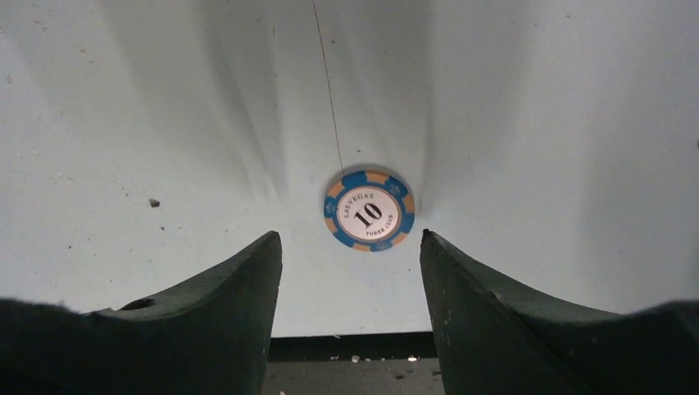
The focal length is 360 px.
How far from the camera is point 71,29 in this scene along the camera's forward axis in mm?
136

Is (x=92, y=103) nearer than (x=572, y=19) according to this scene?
No

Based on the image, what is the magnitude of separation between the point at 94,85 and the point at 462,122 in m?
0.151

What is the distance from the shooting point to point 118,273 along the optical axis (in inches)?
7.73

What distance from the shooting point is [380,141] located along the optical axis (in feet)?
0.468

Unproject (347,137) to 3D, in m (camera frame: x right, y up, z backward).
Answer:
(-0.002, 0.025, -0.143)

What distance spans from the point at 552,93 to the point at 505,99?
0.016 m

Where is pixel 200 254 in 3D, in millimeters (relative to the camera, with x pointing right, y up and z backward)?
(-78, -29, -182)

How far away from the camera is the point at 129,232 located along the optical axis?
7.13 inches

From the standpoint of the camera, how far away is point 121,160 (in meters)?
0.161

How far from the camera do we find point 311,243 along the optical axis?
171 millimetres

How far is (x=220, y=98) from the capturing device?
0.466ft

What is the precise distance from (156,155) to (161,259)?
6.1 cm

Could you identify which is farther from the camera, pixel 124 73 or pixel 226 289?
pixel 124 73

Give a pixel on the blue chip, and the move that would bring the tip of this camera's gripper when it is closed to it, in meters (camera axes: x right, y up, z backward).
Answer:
[368, 211], offset (0.008, 0.011, -0.008)

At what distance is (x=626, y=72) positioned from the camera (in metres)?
0.120

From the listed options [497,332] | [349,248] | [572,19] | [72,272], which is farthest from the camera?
[72,272]

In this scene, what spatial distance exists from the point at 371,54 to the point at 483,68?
1.58 inches
